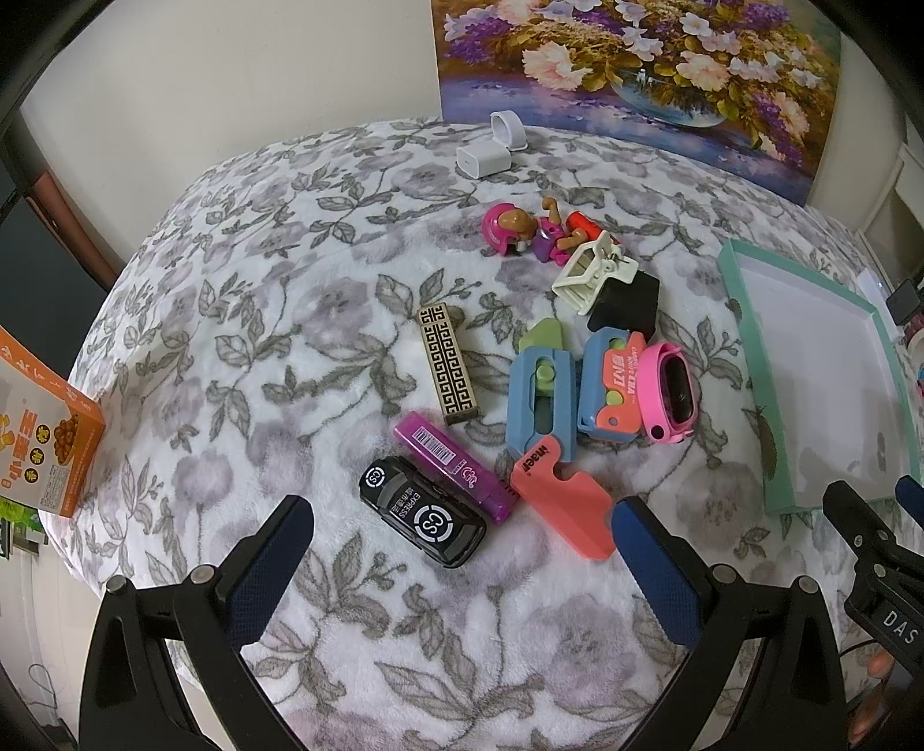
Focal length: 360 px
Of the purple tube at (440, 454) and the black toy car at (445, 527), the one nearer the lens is the black toy car.
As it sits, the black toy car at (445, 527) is 26 millimetres tall.
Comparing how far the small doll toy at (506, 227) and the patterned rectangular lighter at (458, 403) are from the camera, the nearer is the patterned rectangular lighter.
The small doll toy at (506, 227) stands 36 millimetres high.
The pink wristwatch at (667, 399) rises 35 millimetres from the table.
